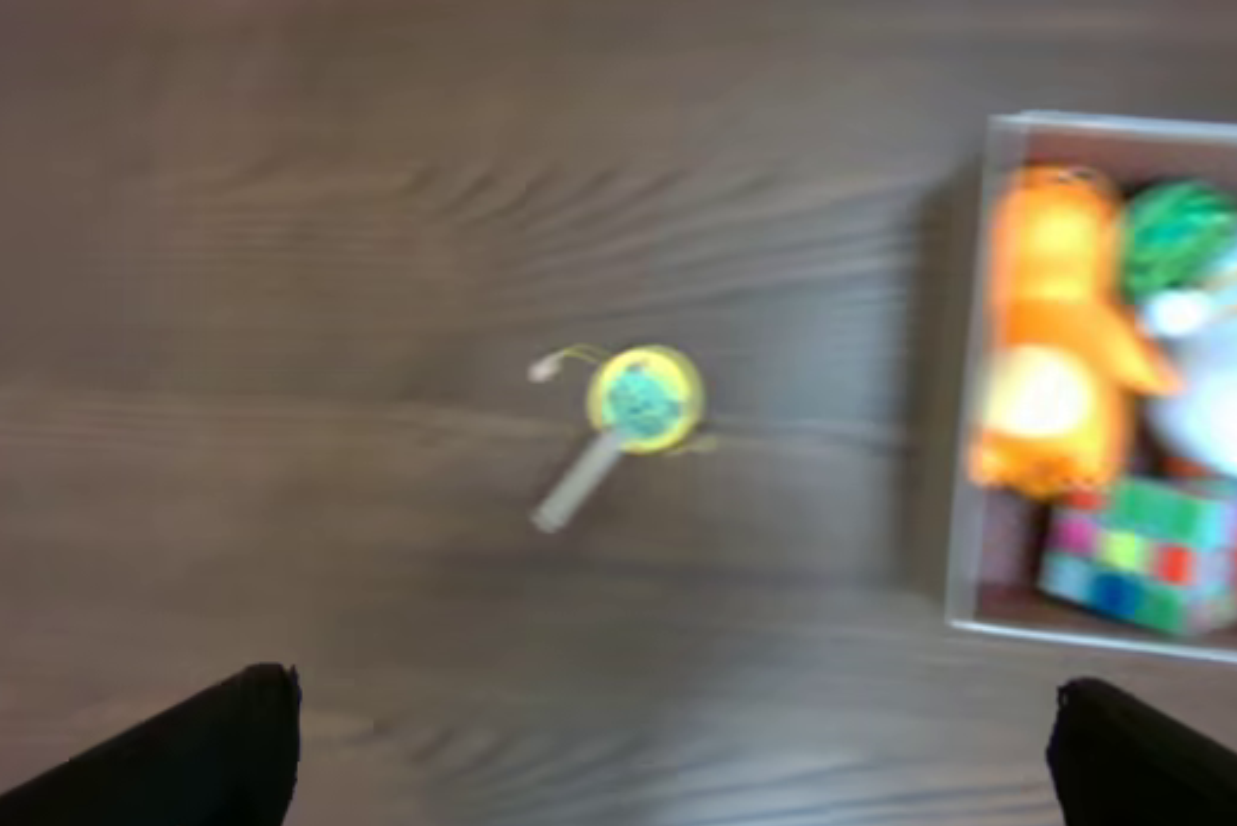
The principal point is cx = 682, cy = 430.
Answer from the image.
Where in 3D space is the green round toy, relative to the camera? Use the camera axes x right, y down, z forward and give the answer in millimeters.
(214, -93, 327)
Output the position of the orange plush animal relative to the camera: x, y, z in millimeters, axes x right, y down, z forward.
(153, -28, 303)
